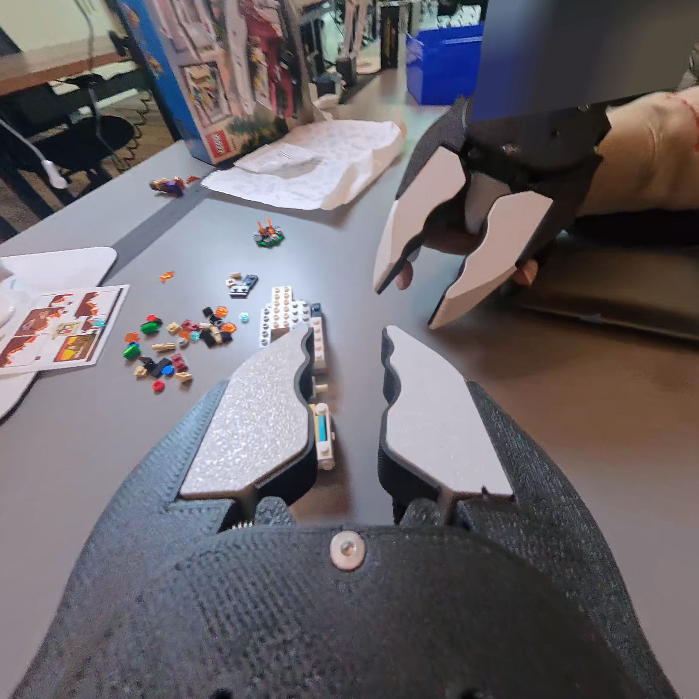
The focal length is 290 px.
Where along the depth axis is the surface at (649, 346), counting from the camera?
Approx. 20.9 cm.

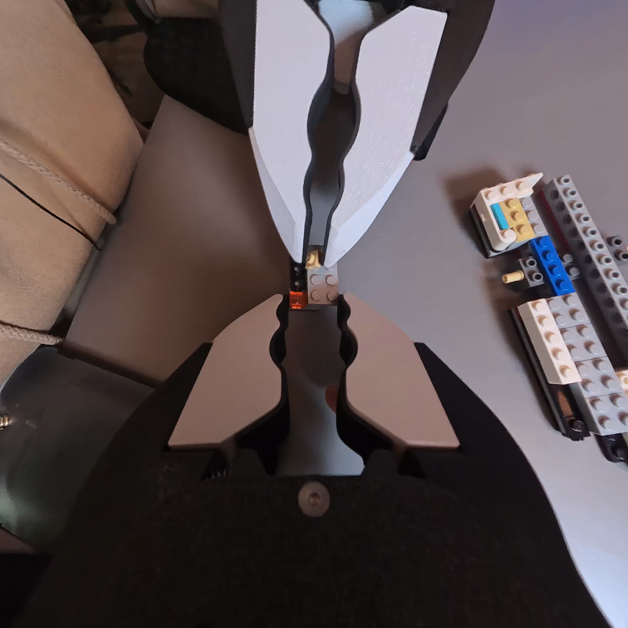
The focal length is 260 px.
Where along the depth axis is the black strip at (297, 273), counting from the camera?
Approx. 13.8 cm.

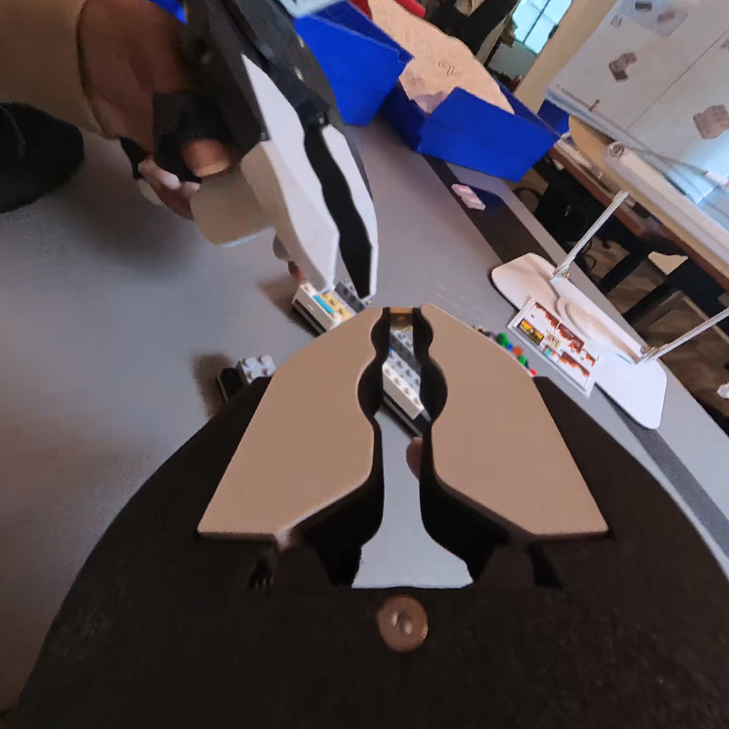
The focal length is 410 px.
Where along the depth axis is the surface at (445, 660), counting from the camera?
Approx. 4.8 cm.

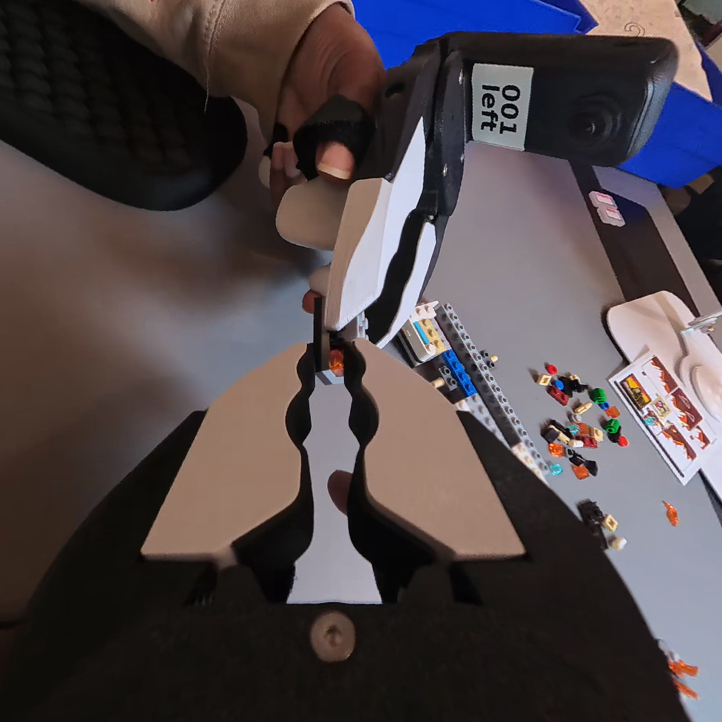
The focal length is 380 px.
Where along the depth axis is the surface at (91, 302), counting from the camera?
Approx. 17.9 cm.

